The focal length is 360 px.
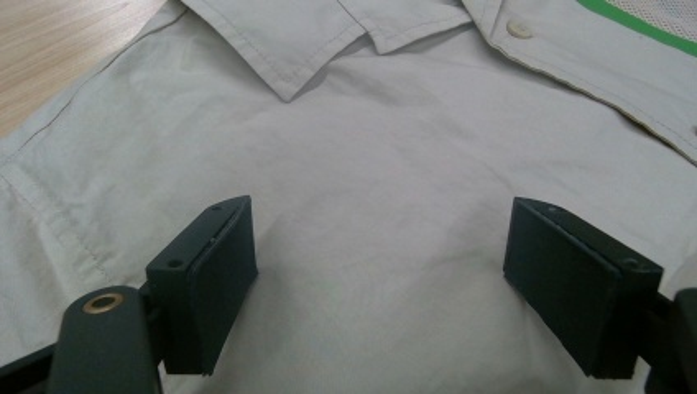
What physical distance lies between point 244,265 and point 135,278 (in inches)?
1.48

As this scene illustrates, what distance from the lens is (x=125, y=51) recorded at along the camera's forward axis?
140mm

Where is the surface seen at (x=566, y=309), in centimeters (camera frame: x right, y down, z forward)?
(4.2, 2.2, 6.8)

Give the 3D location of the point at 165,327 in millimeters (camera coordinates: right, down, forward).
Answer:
(-33, 23, 63)

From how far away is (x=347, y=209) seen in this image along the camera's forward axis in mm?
111

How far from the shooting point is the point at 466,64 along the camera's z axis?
0.450 feet

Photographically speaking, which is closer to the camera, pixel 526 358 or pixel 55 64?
pixel 526 358

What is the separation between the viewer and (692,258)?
0.324 ft

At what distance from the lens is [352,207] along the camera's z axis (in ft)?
0.363

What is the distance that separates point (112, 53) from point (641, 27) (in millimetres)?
226

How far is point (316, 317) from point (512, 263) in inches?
2.13

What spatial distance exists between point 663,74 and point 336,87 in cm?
12.6

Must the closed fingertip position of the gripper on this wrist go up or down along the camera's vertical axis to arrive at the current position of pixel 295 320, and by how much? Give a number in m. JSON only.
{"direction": "down", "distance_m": 0.025}

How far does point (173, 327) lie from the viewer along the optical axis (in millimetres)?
64

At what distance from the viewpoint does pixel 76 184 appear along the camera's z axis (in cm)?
11.5

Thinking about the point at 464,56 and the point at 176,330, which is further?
the point at 464,56

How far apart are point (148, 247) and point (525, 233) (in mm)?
101

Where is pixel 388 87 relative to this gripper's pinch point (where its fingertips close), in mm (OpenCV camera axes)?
(5, -48, 19)

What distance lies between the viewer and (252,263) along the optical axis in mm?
98

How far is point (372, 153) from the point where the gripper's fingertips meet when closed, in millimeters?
23

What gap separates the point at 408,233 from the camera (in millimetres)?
106

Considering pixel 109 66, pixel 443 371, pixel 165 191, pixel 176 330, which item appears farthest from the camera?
pixel 109 66

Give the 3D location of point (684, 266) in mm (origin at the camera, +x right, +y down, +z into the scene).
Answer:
(93, 19, 98)

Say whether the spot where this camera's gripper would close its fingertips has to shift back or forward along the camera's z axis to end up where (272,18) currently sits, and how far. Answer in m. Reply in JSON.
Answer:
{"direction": "forward", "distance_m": 0.022}

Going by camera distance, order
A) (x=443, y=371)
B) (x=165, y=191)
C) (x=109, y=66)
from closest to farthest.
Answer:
(x=443, y=371) → (x=165, y=191) → (x=109, y=66)
